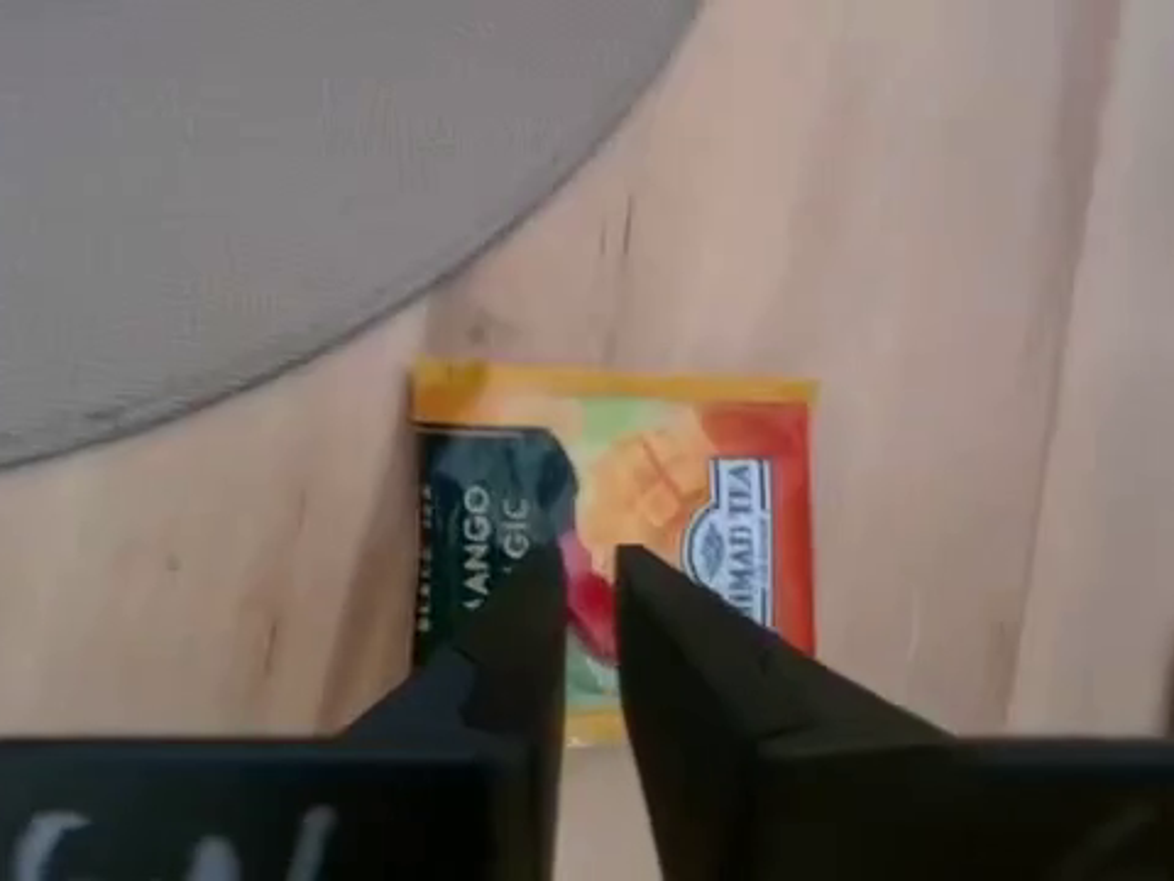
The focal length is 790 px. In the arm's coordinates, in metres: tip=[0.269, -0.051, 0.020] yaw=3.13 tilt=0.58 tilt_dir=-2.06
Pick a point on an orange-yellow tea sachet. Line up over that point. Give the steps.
Orange-yellow tea sachet: at (588, 461)
Spot straight below the gripper: (533, 584)
Error right in the image ≈ 0.009 m
Error up in the image ≈ 0.021 m
Image right, in the arm's axes = (cos(yaw), sin(yaw)) = (cos(3.13), sin(3.13)) = (-1.000, 0.012)
Image up, in the arm's axes = (-sin(yaw), cos(yaw)) = (-0.012, -1.000)
Move = error right × image right + error up × image up = 0.009 × (-1.000, 0.012) + 0.021 × (-0.012, -1.000) = (-0.009, -0.021) m
Target = tip + move = (0.269, -0.051) + (-0.009, -0.021) = (0.260, -0.072) m
Length of the move = √((-0.009)² + (-0.021)²) = 0.023 m
Lined up already (within 0.02 m)? 0.023 ≥ 0.02, so no
